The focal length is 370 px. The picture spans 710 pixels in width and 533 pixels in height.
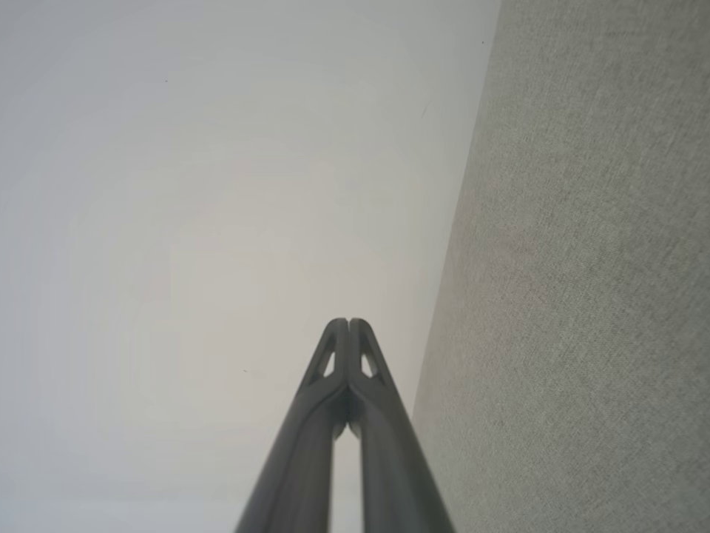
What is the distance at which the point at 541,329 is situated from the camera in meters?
0.216

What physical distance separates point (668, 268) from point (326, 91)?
43.8 centimetres

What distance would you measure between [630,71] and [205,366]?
2.157 ft

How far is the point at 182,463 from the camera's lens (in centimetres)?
71.3

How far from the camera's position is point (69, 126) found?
0.442m

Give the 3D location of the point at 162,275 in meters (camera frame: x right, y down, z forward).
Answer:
(-0.295, 0.014, 0.550)

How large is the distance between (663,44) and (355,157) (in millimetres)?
399

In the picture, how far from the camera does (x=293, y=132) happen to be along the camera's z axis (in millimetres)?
491

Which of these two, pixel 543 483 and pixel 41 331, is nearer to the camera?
pixel 543 483

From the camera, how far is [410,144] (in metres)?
0.517

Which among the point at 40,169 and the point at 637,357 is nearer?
the point at 637,357

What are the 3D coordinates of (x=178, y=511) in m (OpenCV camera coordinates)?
(-0.382, 0.532, 0.770)

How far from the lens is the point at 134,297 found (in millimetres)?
558

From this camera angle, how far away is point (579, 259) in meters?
0.184

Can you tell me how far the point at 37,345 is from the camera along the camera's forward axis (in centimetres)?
56.5

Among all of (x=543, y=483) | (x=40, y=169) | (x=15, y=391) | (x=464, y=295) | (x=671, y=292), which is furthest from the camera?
(x=15, y=391)

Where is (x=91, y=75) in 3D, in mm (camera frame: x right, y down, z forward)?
(-319, -230, 423)

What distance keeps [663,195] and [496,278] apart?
0.143m

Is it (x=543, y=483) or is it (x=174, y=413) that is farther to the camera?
(x=174, y=413)

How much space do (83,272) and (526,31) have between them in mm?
616

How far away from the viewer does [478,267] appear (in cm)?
31.5

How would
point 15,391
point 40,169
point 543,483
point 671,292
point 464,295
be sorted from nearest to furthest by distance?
point 671,292
point 543,483
point 464,295
point 40,169
point 15,391

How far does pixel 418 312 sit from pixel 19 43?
64.4cm
